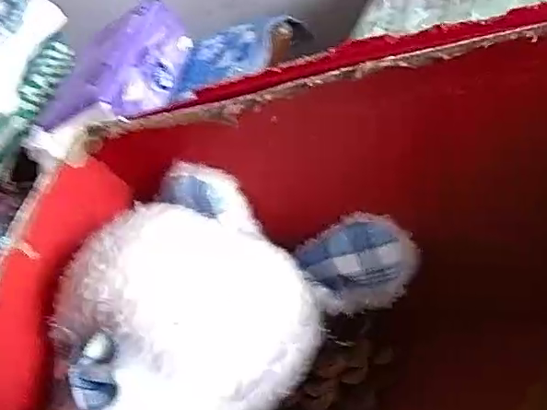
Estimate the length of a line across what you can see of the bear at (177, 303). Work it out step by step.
Physical size ≈ 7.2 cm
Edge pixels: (97, 231), (285, 399)
Size in pixels = √((285 − 97)² + (399 − 231)²) = 252 px
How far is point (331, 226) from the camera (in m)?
0.224
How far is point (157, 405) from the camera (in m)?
0.169
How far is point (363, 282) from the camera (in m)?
0.217
